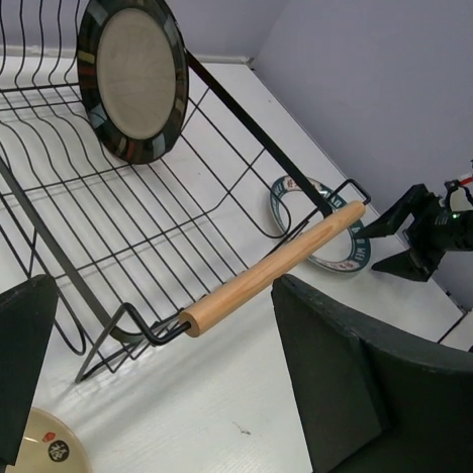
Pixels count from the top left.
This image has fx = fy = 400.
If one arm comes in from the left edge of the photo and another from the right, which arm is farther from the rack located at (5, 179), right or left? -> right
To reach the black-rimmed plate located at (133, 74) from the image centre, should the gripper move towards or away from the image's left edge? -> towards
